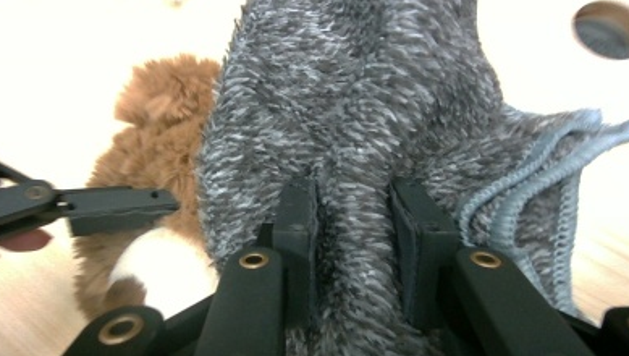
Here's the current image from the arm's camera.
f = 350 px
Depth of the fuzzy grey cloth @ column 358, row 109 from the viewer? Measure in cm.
~10 cm.
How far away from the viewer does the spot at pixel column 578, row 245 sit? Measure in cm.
~20 cm.
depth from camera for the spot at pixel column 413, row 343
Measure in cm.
~8 cm.
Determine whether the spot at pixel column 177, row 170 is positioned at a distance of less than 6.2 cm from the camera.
No.
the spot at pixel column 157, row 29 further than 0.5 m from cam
No.
